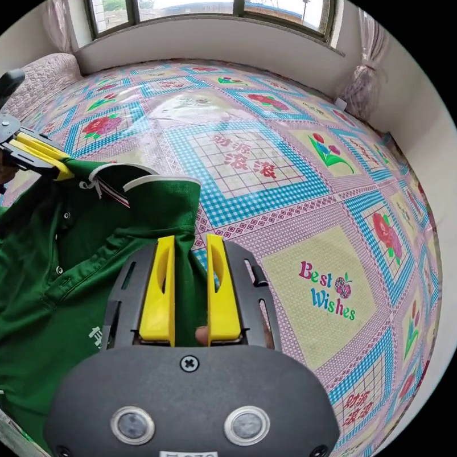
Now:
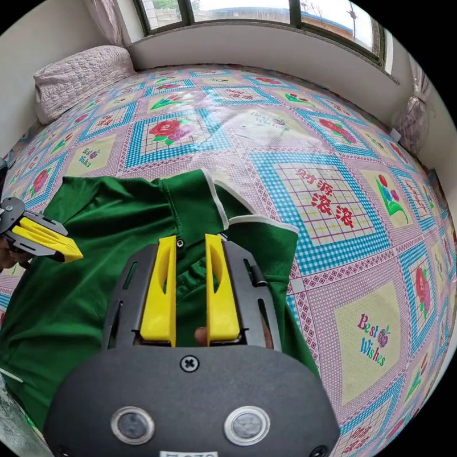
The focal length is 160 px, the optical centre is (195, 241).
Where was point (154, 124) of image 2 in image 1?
[87, 123]
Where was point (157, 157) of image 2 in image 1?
[85, 152]
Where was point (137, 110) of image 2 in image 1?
[76, 113]
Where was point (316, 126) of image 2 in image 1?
[242, 100]
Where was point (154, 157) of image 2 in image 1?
[82, 152]
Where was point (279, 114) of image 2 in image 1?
[204, 94]
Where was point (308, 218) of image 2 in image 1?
[220, 175]
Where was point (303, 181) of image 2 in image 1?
[216, 145]
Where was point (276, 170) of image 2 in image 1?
[189, 140]
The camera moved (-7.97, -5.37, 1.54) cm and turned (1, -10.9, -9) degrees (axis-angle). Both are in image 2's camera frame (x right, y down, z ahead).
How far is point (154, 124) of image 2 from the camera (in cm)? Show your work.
Match in image 1: (87, 123)
Lens distortion: too large to triangulate
Estimated depth ≈ 38.7 cm
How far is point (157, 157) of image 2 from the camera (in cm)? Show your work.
Match in image 1: (85, 152)
Lens distortion: too large to triangulate
Estimated depth ≈ 31.5 cm
